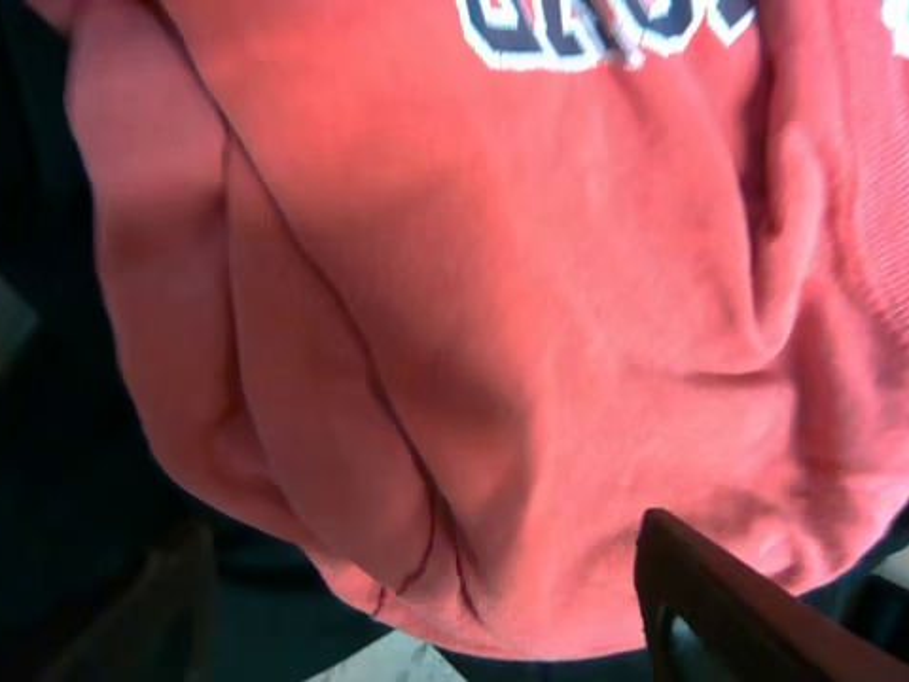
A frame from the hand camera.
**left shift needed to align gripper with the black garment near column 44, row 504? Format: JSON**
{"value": true}

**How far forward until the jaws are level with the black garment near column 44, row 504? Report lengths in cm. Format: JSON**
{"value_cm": 2.7}

